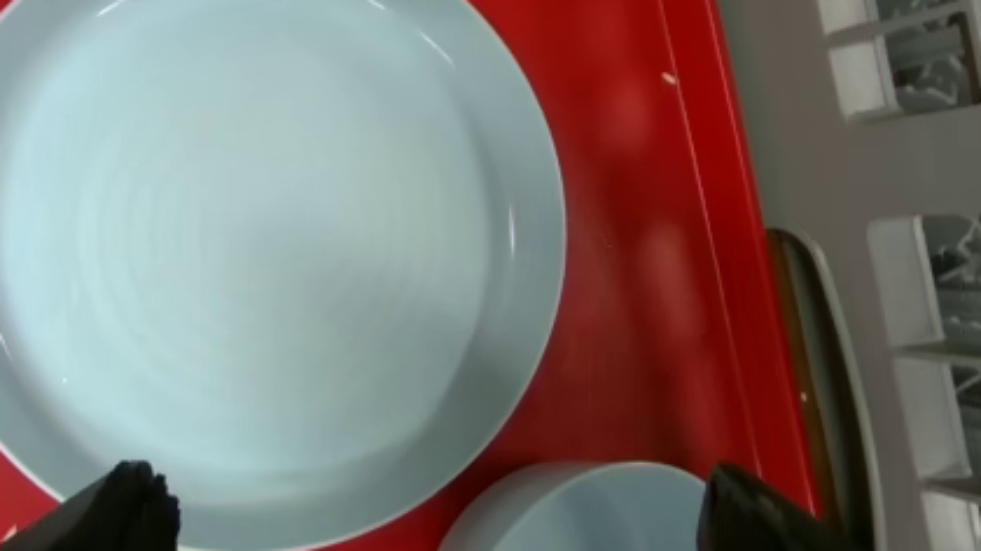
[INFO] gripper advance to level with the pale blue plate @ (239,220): 13.8 centimeters.
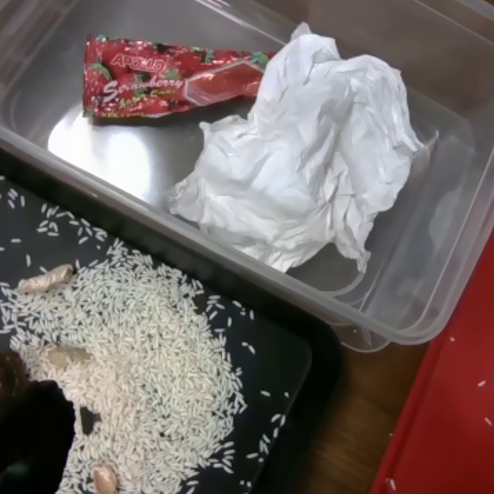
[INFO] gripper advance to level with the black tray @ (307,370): 15.2 centimeters.
